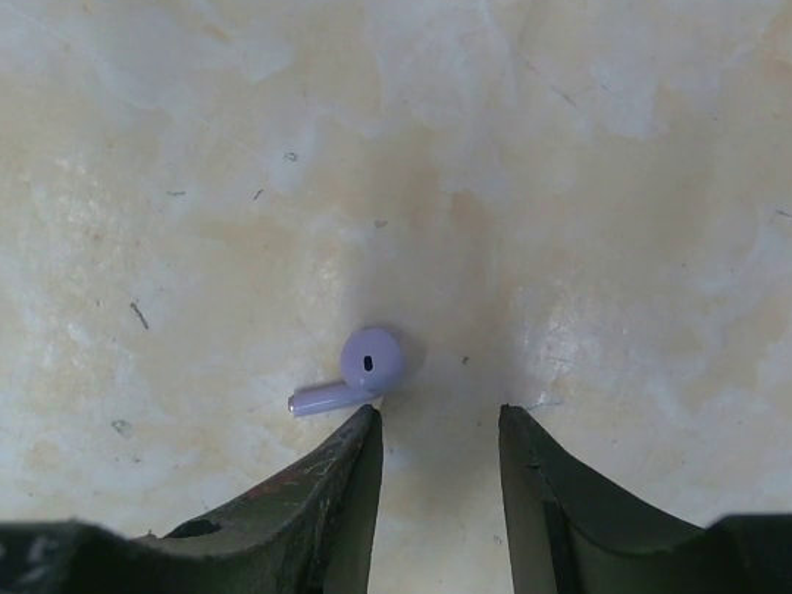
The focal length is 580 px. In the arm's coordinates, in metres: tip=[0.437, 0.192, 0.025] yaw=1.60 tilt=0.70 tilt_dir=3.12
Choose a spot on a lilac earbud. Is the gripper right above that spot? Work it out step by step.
Lilac earbud: at (372, 355)
Where the gripper would land: (443, 409)
Offset right in the picture ≈ -0.018 m
Offset up in the picture ≈ 0.016 m
Picture right, in the arm's axes = (cos(yaw), sin(yaw)) = (cos(1.60), sin(1.60)) = (-0.029, 1.000)
Picture up, in the arm's axes = (-sin(yaw), cos(yaw)) = (-1.000, -0.029)
Move = offset right × picture right + offset up × picture up = -0.018 × (-0.029, 1.000) + 0.016 × (-1.000, -0.029) = (-0.015, -0.018) m
New position = tip + move = (0.437, 0.192) + (-0.015, -0.018) = (0.422, 0.174) m
Length of the move = √((-0.015)² + (-0.018)²) = 0.023 m
Lined up (within 0.02 m)? 0.023 ≥ 0.02, so no
